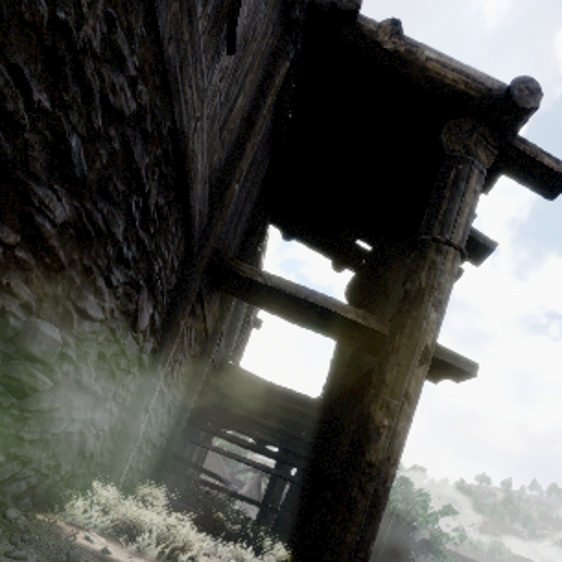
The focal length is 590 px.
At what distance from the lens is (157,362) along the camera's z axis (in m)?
5.04

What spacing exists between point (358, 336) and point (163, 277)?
2.27 metres

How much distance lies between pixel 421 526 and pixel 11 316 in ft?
134

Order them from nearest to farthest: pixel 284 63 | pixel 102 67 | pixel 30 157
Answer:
pixel 30 157
pixel 102 67
pixel 284 63

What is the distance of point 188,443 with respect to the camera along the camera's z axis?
7.79m

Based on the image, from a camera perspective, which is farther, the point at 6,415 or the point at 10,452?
the point at 10,452

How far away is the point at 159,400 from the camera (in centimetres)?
581

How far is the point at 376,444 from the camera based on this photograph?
16.5 feet

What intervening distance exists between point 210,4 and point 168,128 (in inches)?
27.5

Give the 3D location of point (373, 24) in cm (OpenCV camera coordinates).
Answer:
(81, -241, 662)

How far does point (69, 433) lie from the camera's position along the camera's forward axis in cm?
328

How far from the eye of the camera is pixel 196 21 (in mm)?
3184

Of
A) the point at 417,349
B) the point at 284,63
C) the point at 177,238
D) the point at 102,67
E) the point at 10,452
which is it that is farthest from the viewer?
the point at 284,63

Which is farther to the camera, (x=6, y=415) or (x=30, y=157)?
(x=6, y=415)

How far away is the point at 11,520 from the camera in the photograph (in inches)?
88.8

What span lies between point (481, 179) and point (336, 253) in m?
4.60

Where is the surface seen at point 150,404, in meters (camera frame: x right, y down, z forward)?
(-1.17, 1.10, 5.03)

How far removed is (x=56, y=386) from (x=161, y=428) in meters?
3.81

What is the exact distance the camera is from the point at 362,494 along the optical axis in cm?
487

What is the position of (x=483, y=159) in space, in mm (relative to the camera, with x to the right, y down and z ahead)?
(1844, -1064, 6386)

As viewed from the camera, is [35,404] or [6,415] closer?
[6,415]

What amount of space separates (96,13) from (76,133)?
40 centimetres

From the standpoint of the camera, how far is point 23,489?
283 centimetres
